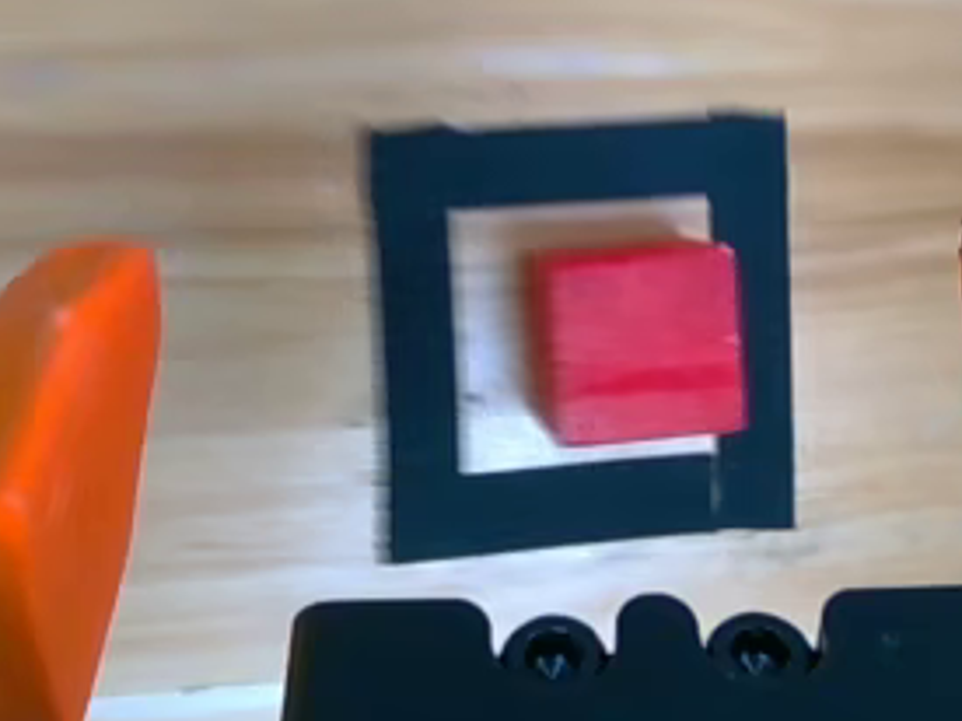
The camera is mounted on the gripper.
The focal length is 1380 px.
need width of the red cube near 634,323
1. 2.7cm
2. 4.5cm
2
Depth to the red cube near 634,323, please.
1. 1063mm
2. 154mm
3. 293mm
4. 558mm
3
